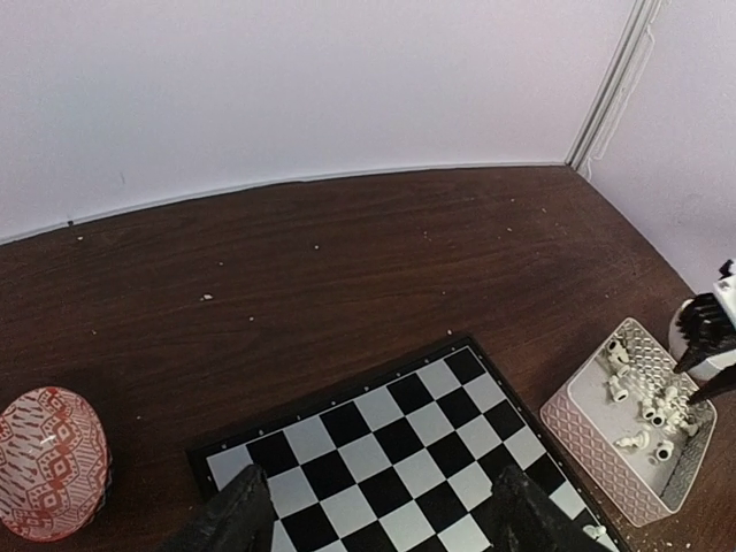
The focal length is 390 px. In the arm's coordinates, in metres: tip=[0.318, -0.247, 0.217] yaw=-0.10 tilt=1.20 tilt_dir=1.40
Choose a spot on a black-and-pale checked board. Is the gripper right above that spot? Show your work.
Black-and-pale checked board: at (386, 466)
Spot straight below the gripper: (334, 551)
Error right in the image ≈ 0.036 m
Error up in the image ≈ 0.067 m
Image right, in the arm's axes = (cos(yaw), sin(yaw)) = (cos(-0.10), sin(-0.10)) = (0.995, -0.100)
Image up, in the arm's axes = (-sin(yaw), cos(yaw)) = (0.100, 0.995)
Move = error right × image right + error up × image up = 0.036 × (0.995, -0.100) + 0.067 × (0.100, 0.995) = (0.043, 0.063) m
Target = tip + move = (0.318, -0.247) + (0.043, 0.063) = (0.361, -0.184) m
Length of the move = √(0.043² + 0.063²) = 0.076 m
Lined up (within 0.02 m)? 0.076 ≥ 0.02, so no
